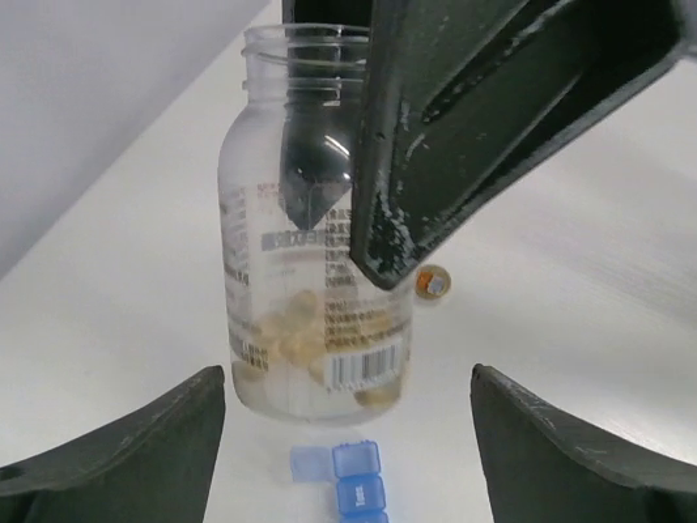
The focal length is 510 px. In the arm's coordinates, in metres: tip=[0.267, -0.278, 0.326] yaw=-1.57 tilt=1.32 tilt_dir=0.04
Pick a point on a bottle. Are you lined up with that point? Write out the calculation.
Bottle: pixel (319, 339)
Where the gripper would land if it went straight down: (347, 373)
Offset right in the image ≈ -0.001 m
Offset up in the image ≈ -0.002 m
Image right, in the arm's axes = (cos(yaw), sin(yaw)) = (cos(-1.57), sin(-1.57)) = (0.001, -1.000)
Image up, in the arm's axes = (-sin(yaw), cos(yaw)) = (1.000, 0.001)
Move = offset right × image right + offset up × image up = -0.001 × (0.001, -1.000) + (-0.002) × (1.000, 0.001) = (-0.002, 0.001) m
Goal = tip + move = (0.267, -0.278) + (-0.002, 0.001) = (0.265, -0.277) m
Distance to move = √((-0.002)² + 0.001²) = 0.002 m
Lined up (within 0.02 m)? 0.002 < 0.02, so yes
